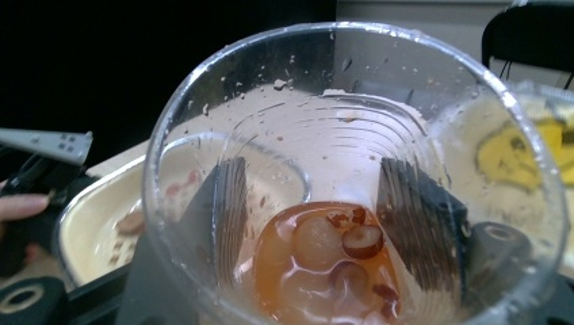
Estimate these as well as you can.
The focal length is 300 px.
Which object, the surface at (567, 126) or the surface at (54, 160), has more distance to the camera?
Farther: the surface at (54, 160)
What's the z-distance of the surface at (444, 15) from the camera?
Maybe 147.8 cm.
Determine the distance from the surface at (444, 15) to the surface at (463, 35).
Roughly 14.0 cm in a straight line.
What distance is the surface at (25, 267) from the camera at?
About 31.7 cm from the camera.
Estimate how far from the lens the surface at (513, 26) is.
The camera is 81.2 cm from the surface at (513, 26).
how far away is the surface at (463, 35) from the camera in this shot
Its depth is about 146.4 cm.
